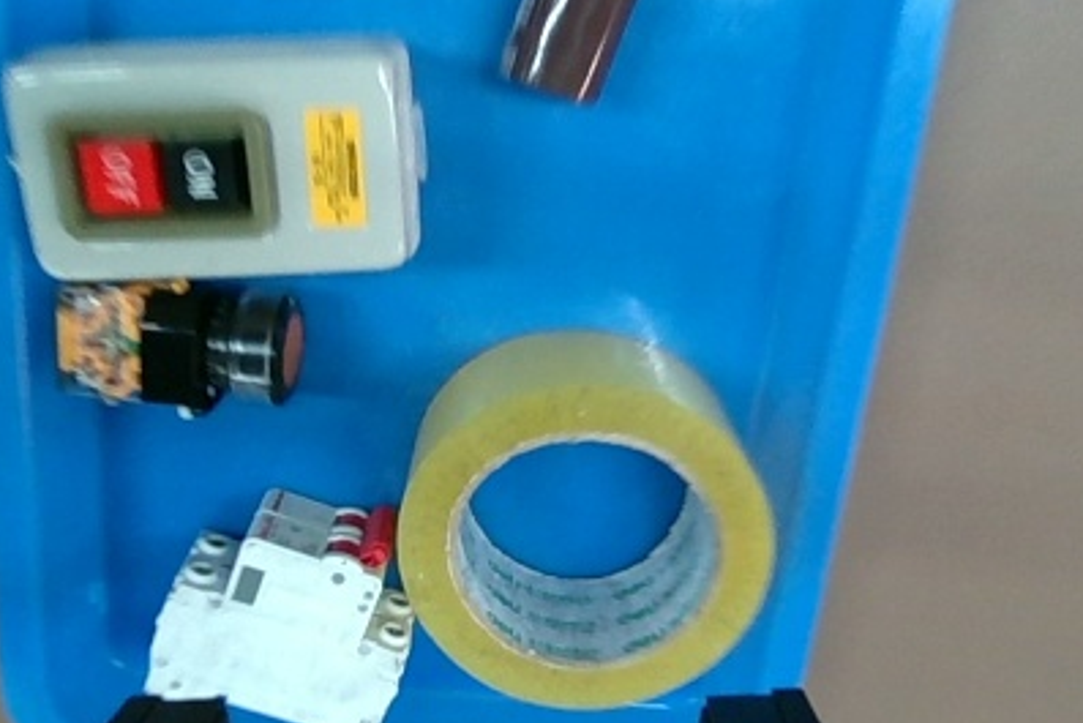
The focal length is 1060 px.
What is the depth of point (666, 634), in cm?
32.7
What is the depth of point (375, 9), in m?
0.300
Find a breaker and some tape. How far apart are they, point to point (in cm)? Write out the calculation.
Breaker: at (287, 626), depth ≈ 33.1 cm
Tape: at (587, 519), depth ≈ 36.0 cm
Gap across the image ≈ 10.0 cm
Depth gap = 36.0 - 33.1 = 2.9 cm
Distance = √(gap across the image² + depth gap²) = √(10.0² + 2.9²) = 10.4 cm
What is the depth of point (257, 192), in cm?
26.4
